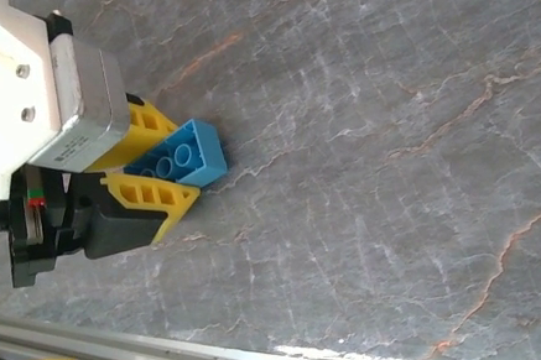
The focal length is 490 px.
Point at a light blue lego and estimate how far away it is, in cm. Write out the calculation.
Pixel: (188, 158)
Endpoints: (163, 141), (196, 186)
Apparent size = √((196 - 163)² + (186 - 141)²) = 56 px
Real size ≈ 3.3 cm
Distance from the camera = focal length · real size / apparent size = 490 · 3.3 / 56 = 28.9 cm
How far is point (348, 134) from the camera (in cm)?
26.0
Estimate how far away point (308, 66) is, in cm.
27.3
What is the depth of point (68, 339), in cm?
36.8
